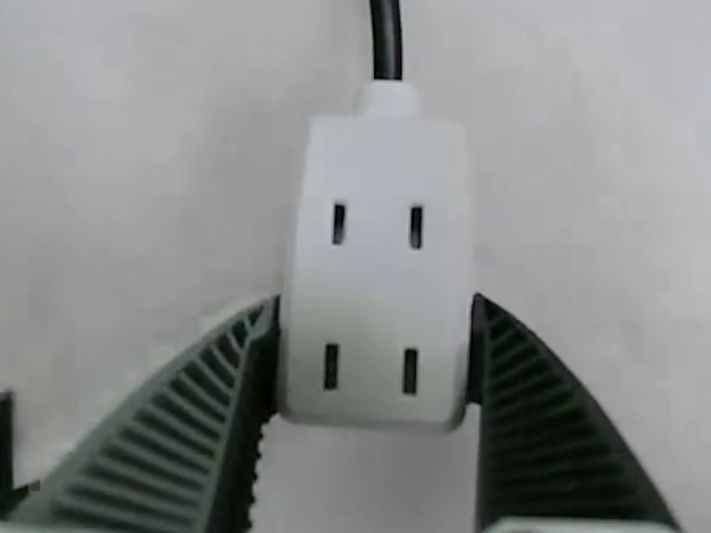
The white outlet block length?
Estimated 5.8 centimetres.
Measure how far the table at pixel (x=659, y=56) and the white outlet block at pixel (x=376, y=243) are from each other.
Close to 7.0 centimetres.
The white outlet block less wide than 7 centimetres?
Yes.
